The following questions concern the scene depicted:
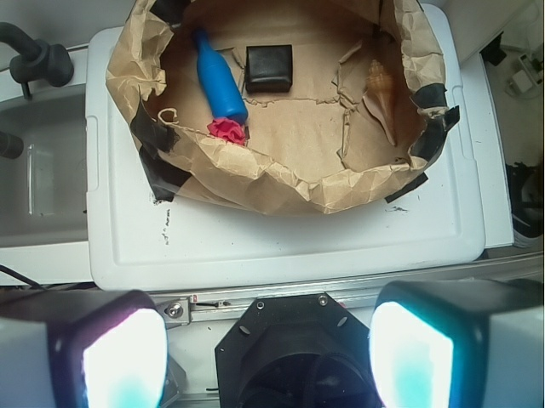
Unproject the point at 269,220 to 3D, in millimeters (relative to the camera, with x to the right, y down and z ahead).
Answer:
(11, 13, 284)

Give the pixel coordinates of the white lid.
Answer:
(281, 247)

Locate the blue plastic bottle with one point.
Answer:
[219,81]

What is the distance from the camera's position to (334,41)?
285 mm

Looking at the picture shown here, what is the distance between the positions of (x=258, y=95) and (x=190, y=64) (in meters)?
0.076

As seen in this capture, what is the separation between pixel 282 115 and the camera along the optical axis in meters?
0.283

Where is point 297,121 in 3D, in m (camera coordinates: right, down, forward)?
(0.039, -0.087, 0.282)

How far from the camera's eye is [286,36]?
285 mm

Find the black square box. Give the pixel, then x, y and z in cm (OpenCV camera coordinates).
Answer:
(268, 67), at (1.0, -13.9, 27.4)

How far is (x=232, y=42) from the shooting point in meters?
0.285

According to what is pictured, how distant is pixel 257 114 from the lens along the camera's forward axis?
0.283 meters

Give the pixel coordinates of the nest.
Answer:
[281, 178]

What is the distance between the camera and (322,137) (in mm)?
280

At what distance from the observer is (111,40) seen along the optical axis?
296 millimetres

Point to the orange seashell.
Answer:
[384,93]

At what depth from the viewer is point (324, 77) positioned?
11.23 inches

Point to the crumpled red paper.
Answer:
(227, 131)
